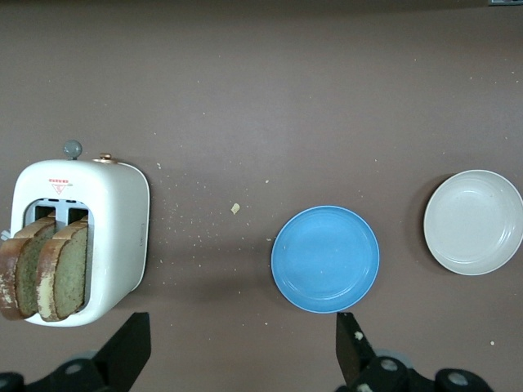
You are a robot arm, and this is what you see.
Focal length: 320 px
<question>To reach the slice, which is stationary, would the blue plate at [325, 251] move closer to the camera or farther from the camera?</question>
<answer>closer</answer>
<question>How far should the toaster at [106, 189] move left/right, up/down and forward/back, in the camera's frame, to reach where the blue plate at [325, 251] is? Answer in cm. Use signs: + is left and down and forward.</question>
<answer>-32.0, +10.8, +17.7</answer>
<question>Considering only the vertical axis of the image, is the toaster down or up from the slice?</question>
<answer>up</answer>
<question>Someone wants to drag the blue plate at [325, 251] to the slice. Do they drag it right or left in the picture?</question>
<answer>left</answer>
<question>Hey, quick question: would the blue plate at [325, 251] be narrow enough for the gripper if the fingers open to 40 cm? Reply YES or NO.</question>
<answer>YES</answer>
